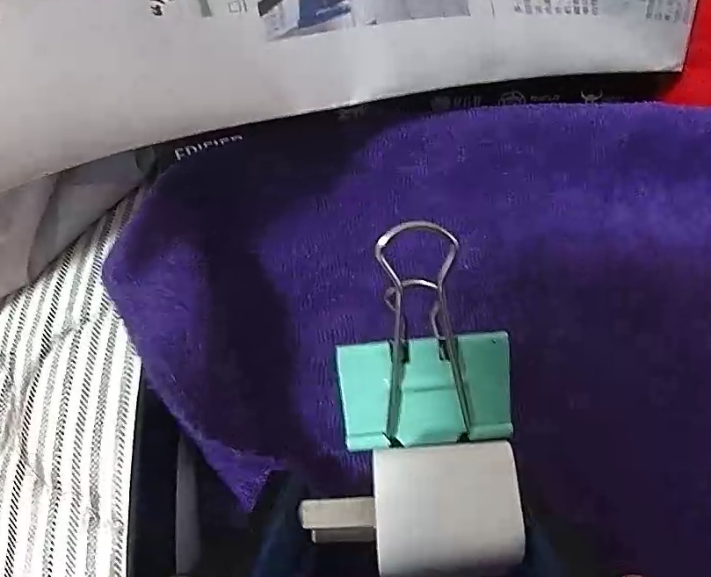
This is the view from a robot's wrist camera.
Query: Which one is closer up, point (649, 162) or point (295, 18)?
Result: point (295, 18)
Query: Range to point (375, 506)?
Result: 0.100 m
Query: How far back from the lens is point (555, 9)?
Result: 0.148 m
Query: If I'm looking through this camera, how far away is point (684, 160)?
Result: 0.165 m
